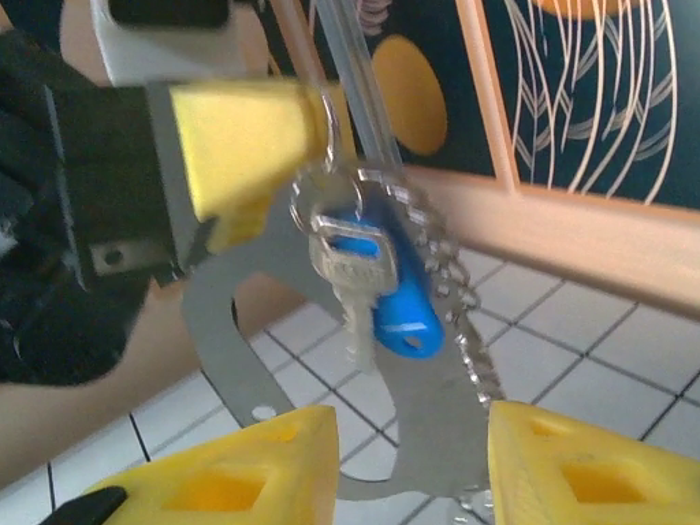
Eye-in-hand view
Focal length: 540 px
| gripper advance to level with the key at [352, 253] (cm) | 7 |
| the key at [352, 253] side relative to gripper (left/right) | left |
